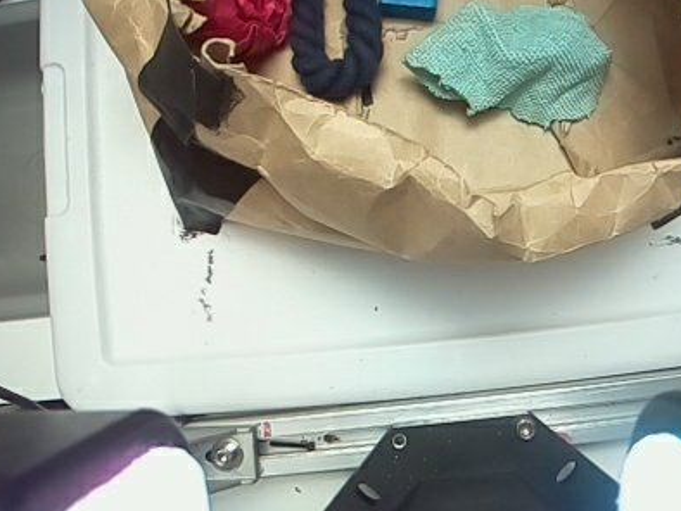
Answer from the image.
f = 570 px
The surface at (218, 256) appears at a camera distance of 30.6 centimeters.
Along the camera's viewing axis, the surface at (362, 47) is 28.0 centimeters out.
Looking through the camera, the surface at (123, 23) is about 20.9 centimeters away.
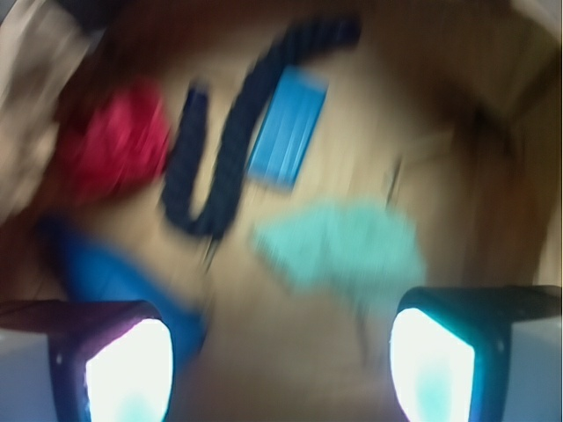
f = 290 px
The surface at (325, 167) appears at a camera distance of 18.2 centimeters.
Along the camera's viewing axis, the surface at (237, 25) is 18.2 centimeters out.
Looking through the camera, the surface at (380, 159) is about 18.3 centimeters away.
